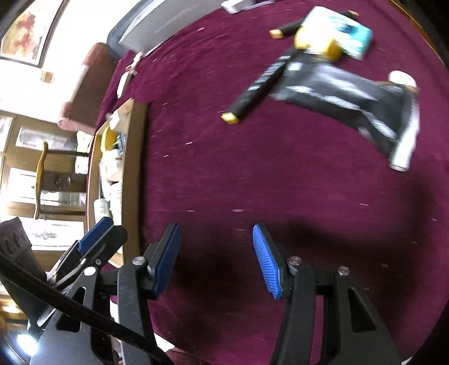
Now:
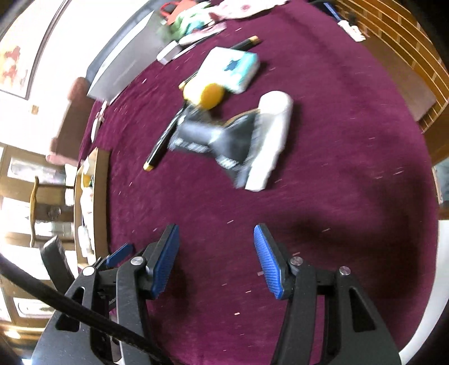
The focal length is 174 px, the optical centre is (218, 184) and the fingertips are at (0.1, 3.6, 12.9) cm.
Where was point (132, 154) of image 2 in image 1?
[192, 104]
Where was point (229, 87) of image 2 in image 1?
[347, 49]
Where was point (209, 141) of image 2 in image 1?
[366, 98]
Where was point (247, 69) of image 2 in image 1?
[366, 40]
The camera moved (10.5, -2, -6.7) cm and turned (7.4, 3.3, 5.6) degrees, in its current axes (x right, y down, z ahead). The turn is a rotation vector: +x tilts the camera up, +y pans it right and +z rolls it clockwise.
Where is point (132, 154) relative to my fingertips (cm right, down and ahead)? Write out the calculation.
Match in image 1: (192, 104)
Lens distortion: too large to triangulate
Depth by eye ~ 30.5 cm
Right of the camera ~ -16.7 cm
Down from the camera ~ -6.0 cm
Offset = (right, down, depth) - fingertips = (-16.7, -6.0, 30.5) - (0.1, 3.6, 12.9) = (-16.8, -9.6, 17.6) cm
If I closed now, would that point be between the fingertips? no
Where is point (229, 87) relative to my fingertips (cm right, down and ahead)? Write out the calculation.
Match in image 1: (347, 49)
Lens distortion: too large to triangulate
Depth by eye ~ 19.6 cm
Right of the camera ~ 1.4 cm
Down from the camera ~ -12.4 cm
Offset = (right, down, depth) - fingertips = (1.4, -12.4, 19.6) - (0.1, 3.6, 12.9) = (1.3, -16.0, 6.7) cm
If I closed now, would that point be between the fingertips? no
